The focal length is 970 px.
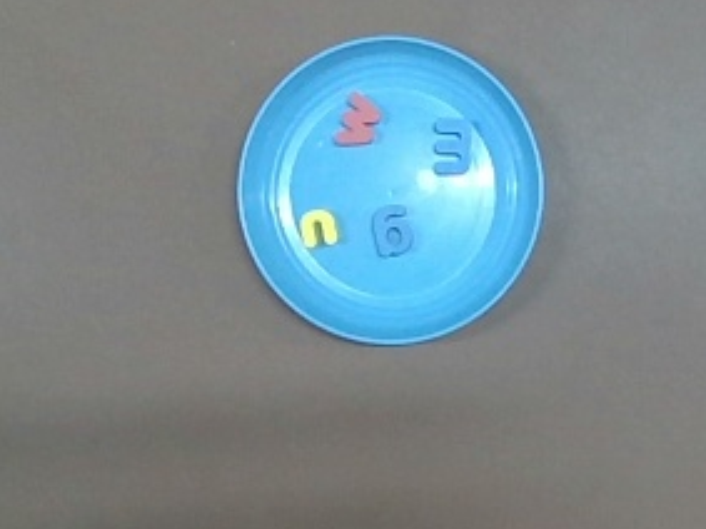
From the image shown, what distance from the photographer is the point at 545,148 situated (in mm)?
636

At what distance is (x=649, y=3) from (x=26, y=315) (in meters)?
0.470

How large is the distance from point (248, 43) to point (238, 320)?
0.186 meters

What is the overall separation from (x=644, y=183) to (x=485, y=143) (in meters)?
0.109

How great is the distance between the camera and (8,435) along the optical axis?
0.686 m

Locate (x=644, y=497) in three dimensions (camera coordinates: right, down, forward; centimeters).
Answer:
(19.7, 15.7, 62.8)

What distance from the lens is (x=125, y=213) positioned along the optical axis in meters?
0.674

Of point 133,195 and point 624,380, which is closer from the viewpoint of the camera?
point 624,380

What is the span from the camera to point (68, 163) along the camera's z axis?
0.679 metres

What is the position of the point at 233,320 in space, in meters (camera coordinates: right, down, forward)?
(-0.080, 0.039, 0.665)

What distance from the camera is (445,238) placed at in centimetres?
63.9

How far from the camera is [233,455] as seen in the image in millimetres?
666

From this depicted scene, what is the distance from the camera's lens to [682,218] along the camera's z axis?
624 mm

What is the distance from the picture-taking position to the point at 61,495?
68.2 centimetres

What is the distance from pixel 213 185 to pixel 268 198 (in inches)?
1.69

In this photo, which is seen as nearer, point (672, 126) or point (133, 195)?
point (672, 126)

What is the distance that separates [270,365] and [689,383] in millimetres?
282

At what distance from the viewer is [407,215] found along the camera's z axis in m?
0.642

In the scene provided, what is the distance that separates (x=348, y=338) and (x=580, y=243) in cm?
16.8

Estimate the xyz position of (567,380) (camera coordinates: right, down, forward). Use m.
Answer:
(0.144, 0.078, 0.635)
